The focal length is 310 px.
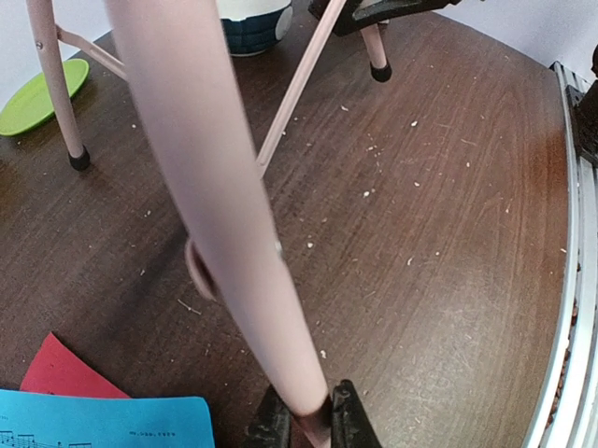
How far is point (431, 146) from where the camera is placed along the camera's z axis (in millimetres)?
264

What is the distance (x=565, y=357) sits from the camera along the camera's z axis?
173mm

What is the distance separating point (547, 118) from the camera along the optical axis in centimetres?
31.2

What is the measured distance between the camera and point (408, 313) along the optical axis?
19.0 cm

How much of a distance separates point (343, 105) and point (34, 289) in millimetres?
319

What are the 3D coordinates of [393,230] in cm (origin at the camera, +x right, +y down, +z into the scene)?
(6.2, -0.3, 21.9)

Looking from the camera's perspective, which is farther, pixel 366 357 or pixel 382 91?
pixel 382 91

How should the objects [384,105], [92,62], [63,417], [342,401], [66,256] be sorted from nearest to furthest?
1. [342,401]
2. [63,417]
3. [66,256]
4. [384,105]
5. [92,62]

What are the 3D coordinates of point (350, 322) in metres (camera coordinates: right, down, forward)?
(0.027, 0.054, 0.186)

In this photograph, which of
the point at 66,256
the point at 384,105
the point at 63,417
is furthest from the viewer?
the point at 384,105

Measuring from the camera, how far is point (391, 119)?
0.278 metres

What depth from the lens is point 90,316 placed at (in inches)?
6.96

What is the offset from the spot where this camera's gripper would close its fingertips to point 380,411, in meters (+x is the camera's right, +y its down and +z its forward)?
(0.042, 0.050, 0.067)

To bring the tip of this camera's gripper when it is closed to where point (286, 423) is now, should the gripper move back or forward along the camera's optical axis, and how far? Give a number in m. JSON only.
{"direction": "back", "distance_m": 0.025}

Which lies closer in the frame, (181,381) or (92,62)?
(181,381)

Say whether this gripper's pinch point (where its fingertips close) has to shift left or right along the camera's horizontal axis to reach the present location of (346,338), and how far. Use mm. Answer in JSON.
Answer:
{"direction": "right", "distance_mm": 22}

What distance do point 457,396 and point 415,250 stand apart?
103 millimetres

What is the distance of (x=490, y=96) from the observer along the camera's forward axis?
317 mm

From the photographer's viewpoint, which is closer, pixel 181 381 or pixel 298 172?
pixel 181 381

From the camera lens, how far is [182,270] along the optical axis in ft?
0.650

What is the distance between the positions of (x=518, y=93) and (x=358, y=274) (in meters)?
0.357

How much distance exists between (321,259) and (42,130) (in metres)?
0.358

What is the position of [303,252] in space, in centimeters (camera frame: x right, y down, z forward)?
(-0.3, 1.2, 20.8)

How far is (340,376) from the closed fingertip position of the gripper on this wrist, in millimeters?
85

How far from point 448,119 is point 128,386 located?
1.165 feet

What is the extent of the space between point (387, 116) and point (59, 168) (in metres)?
0.327

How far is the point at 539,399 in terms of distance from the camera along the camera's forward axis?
15.8cm
